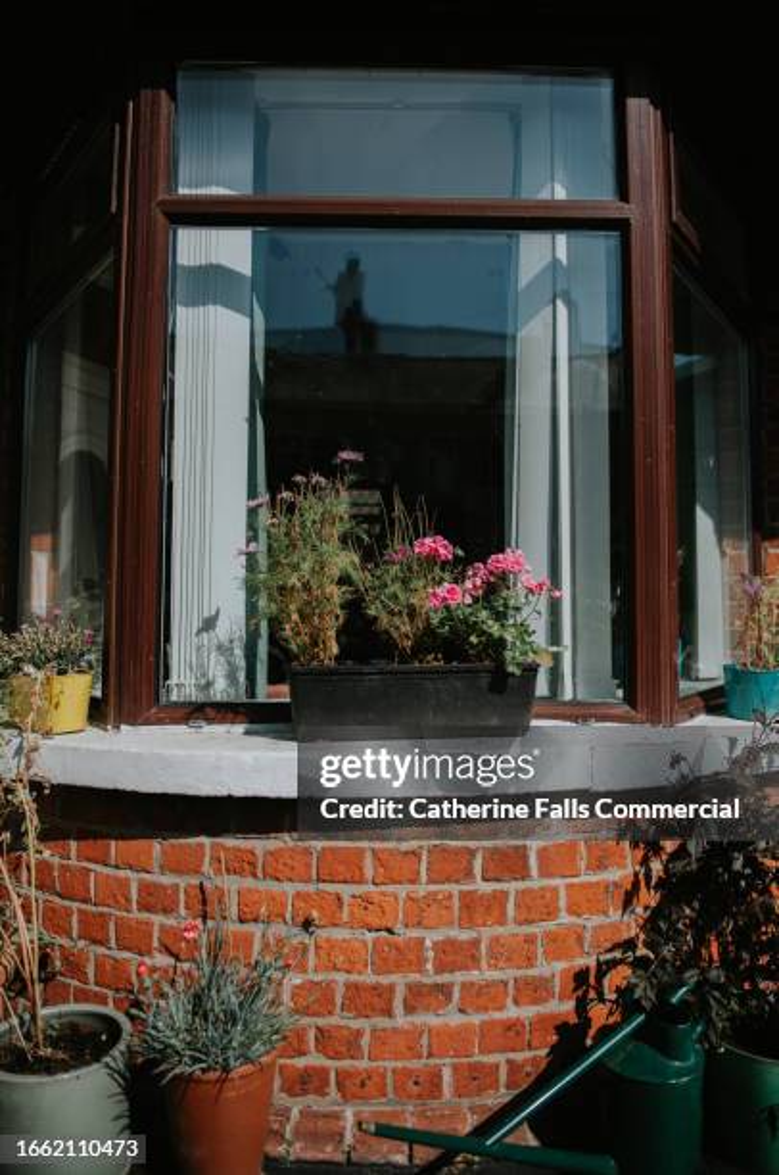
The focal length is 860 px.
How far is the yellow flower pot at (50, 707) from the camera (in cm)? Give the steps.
Edge pixels: (7, 702), (90, 702)
Real span ≈ 24.1 cm
Span in pixels = 90 - 7 = 83 px
Depth = focal length * real span / span in pixels = 860 * 24.1 / 83 = 249.7 cm
